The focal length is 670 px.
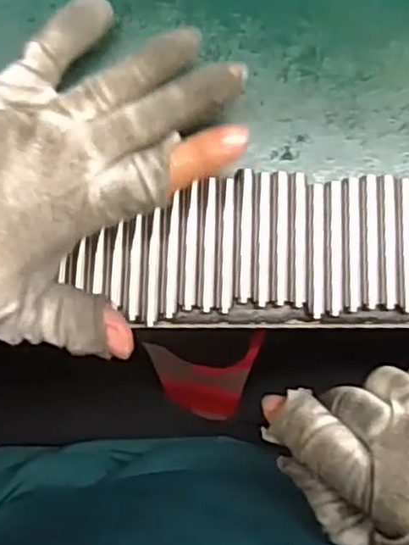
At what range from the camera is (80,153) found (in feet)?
0.82

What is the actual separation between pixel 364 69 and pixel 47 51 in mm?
144

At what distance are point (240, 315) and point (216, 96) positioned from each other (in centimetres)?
9.5

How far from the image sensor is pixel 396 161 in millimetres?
302

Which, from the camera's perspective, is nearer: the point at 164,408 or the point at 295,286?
the point at 295,286

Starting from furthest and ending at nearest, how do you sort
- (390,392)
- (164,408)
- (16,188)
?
(164,408) > (390,392) > (16,188)

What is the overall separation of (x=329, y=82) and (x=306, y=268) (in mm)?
91

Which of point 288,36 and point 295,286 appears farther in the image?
point 295,286

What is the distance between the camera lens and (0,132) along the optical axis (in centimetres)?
24.9

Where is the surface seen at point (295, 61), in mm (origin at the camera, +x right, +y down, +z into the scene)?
(42, -98, 303)

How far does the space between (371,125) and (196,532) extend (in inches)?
7.54

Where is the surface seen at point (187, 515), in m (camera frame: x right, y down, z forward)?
(-0.008, 0.105, 0.301)

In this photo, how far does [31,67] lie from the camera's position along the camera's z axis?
0.27 metres

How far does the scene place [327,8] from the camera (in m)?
0.31

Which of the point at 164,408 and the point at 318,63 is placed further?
the point at 164,408

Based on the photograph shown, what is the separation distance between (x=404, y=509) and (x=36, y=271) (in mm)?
158

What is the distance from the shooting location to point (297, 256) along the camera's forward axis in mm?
336

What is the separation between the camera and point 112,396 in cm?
54.9

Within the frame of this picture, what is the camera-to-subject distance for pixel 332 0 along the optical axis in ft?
1.01

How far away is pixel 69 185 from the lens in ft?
0.81

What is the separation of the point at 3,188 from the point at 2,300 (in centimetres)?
4.0

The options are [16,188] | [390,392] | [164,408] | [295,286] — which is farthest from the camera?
[164,408]

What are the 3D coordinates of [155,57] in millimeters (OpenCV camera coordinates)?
(-20, -88, 266)
